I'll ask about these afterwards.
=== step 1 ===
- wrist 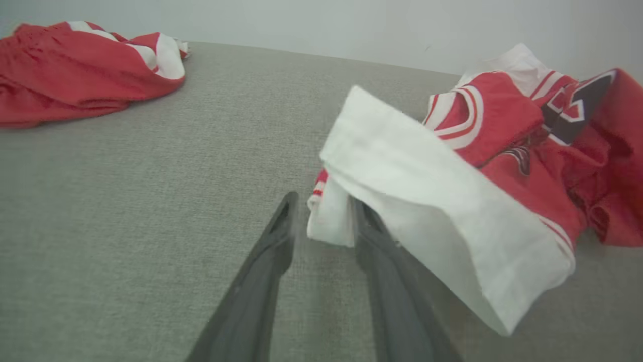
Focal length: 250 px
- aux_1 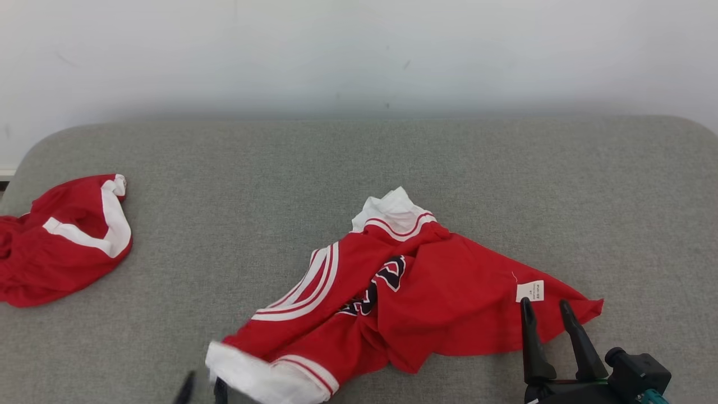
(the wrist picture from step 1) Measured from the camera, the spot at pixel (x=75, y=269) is 12.6cm away.
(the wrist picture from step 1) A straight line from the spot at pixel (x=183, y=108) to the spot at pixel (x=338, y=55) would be 44.4cm long.
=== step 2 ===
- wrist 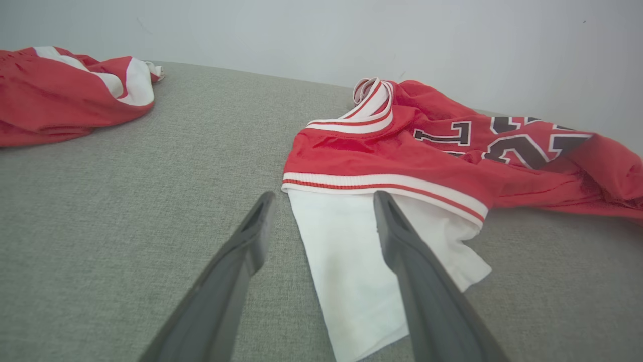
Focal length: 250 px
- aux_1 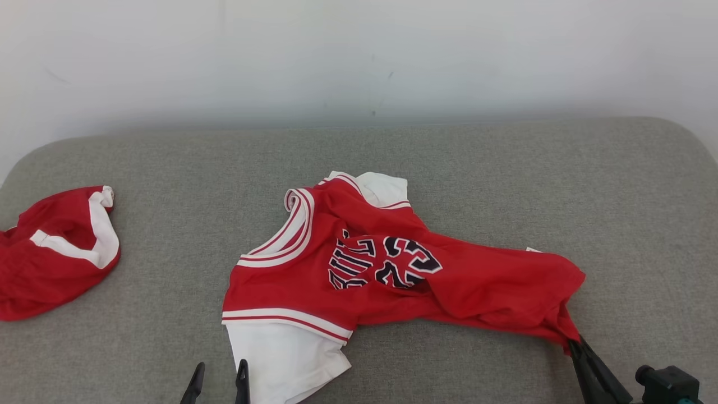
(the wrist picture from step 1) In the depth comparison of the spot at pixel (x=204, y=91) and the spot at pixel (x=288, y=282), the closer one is the spot at pixel (x=288, y=282).
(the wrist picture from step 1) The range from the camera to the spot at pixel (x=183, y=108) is 22.0cm.
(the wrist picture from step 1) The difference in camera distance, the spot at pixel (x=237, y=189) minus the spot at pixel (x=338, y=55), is -38.4cm.
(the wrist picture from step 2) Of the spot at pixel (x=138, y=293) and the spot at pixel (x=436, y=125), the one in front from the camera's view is the spot at pixel (x=138, y=293).
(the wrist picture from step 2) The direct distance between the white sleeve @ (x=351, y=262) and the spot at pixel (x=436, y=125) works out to 18.7cm.
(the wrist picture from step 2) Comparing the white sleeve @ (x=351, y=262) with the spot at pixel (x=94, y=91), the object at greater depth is the spot at pixel (x=94, y=91).
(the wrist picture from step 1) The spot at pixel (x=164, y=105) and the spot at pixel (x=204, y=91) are 4.2cm apart.
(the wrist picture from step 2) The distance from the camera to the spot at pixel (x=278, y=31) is 51.1cm.
